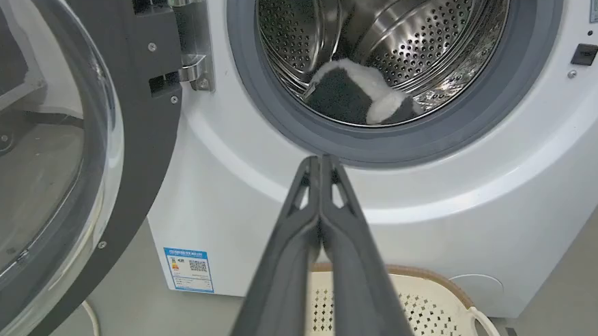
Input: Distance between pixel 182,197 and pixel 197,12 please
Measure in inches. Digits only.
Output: 9.8
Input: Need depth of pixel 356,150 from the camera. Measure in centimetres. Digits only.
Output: 42.8
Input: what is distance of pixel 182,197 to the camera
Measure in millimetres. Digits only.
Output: 473
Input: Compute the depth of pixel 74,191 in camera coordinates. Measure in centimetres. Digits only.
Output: 28.2
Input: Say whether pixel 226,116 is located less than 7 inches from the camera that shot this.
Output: No.
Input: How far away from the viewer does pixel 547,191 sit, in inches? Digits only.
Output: 15.8
